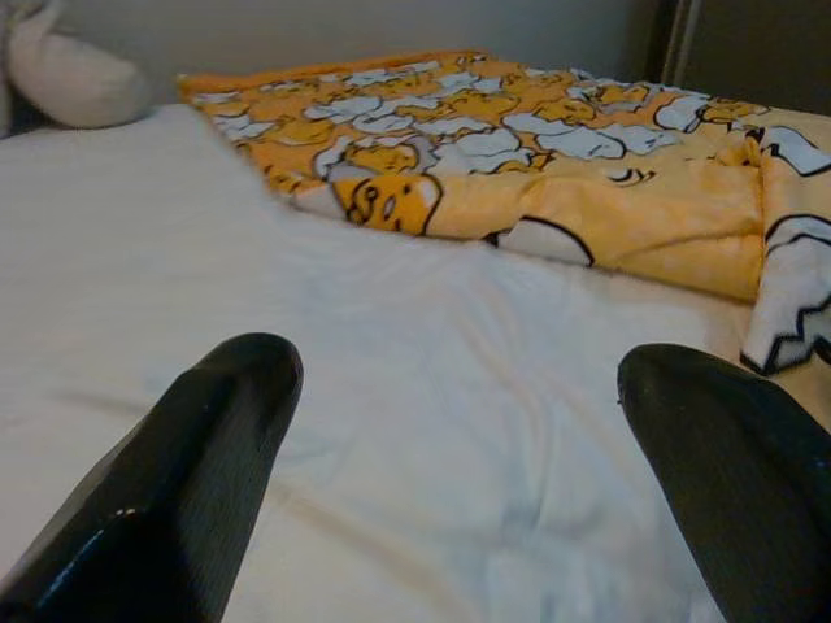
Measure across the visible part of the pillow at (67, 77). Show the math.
Physical size ≈ 14.0 cm
Opposite edges: (40, 109), (94, 46)
Size in pixels = √((94 - 40)² + (109 - 46)²) = 83 px
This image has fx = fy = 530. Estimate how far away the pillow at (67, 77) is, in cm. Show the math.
Distance = focal length · physical size / size in pixels = 530 · 14.0 / 83 = 89.4 cm
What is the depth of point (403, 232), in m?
0.525
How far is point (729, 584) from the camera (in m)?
0.071
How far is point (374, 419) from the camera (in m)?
0.326
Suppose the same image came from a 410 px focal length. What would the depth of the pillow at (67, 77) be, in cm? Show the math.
Distance = focal length · physical size / size in pixels = 410 · 14.0 / 83 = 69.2 cm
